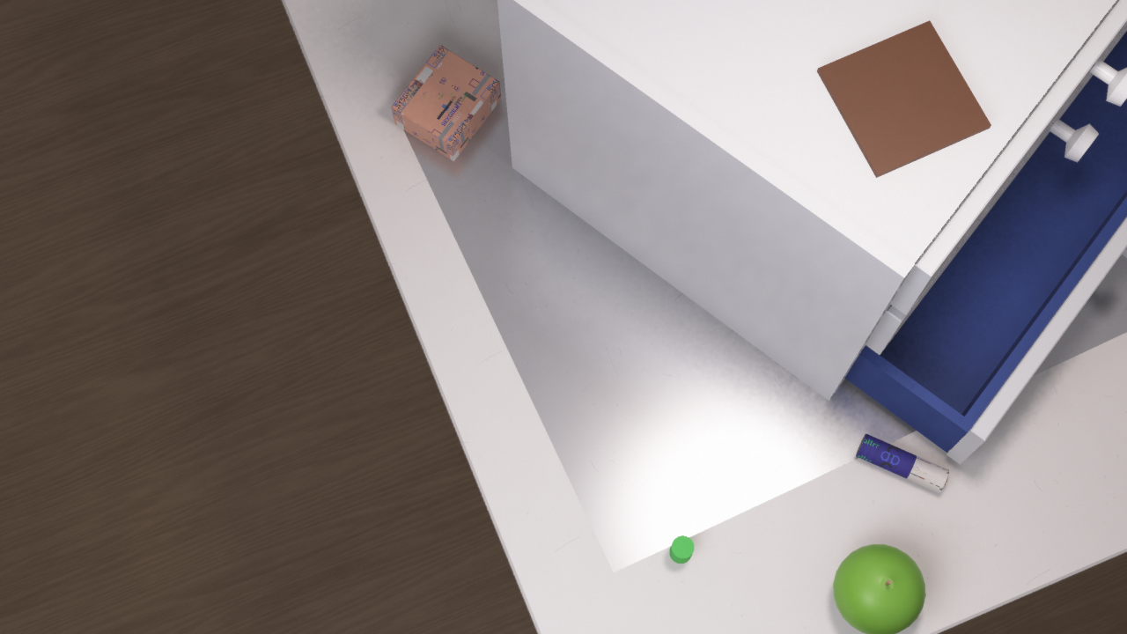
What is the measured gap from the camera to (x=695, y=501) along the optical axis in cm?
116.2

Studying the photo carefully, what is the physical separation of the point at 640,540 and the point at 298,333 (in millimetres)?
944

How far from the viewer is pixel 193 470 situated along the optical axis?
195.2 cm

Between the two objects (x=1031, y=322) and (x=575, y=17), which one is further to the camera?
(x=1031, y=322)

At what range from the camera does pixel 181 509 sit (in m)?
1.937

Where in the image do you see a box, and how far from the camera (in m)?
(446,102), 1.223 m

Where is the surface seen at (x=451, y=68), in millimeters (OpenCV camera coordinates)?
(-86, -191, 1232)

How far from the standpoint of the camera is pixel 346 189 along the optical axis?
206.1 centimetres

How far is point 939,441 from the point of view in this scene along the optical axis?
1.152m

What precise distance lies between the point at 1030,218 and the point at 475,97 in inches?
16.96

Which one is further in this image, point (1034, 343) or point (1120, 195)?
point (1120, 195)

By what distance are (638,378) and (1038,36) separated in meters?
0.388

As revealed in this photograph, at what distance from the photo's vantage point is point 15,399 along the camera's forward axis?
1.980m

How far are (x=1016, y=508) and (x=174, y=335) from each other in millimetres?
1178

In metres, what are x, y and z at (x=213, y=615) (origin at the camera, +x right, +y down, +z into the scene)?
(-0.415, 0.354, 1.899)

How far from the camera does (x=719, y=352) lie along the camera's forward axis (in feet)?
3.924

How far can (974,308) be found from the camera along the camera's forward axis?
1.191 meters

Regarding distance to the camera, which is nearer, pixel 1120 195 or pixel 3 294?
pixel 1120 195

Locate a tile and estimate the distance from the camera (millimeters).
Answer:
[903, 99], 946 millimeters
